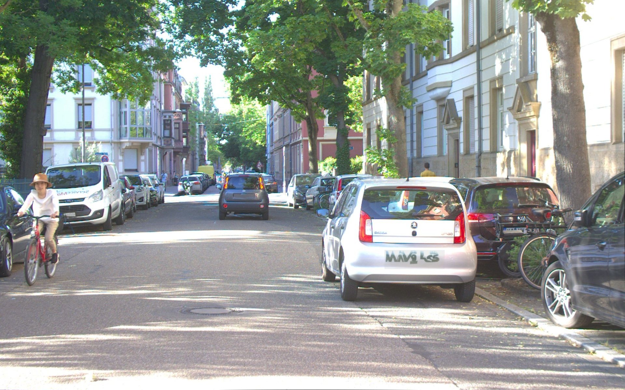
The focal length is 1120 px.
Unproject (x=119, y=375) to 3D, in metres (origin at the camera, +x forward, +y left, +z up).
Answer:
(8.46, 1.45, -1.40)

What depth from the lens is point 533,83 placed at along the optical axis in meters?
26.6

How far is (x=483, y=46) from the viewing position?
3393cm

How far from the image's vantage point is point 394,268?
42.7 feet

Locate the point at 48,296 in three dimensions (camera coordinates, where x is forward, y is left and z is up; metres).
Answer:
(14.17, 3.32, -1.33)

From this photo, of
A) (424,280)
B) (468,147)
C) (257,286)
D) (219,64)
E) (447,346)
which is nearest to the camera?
(447,346)

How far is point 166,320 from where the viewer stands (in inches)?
456

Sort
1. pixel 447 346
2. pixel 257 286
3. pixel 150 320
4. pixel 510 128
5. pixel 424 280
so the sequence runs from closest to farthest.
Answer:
pixel 447 346
pixel 150 320
pixel 424 280
pixel 257 286
pixel 510 128

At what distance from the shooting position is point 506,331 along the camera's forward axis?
1126 centimetres

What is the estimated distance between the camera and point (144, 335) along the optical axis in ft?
34.8

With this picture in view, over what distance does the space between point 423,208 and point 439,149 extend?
88.5 ft

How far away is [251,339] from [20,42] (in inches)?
1333

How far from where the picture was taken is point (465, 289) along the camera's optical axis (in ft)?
44.6

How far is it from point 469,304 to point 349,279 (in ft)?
4.81

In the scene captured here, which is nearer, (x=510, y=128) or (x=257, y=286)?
(x=257, y=286)

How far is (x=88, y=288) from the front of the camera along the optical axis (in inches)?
594

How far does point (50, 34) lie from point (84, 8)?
21.7 feet

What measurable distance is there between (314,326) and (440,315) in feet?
5.91

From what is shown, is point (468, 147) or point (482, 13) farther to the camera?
point (468, 147)

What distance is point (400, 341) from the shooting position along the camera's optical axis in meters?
10.4

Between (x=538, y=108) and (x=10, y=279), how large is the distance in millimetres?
14015

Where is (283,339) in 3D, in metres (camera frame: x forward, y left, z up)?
(10.33, 0.25, -1.37)

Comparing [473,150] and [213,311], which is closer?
[213,311]
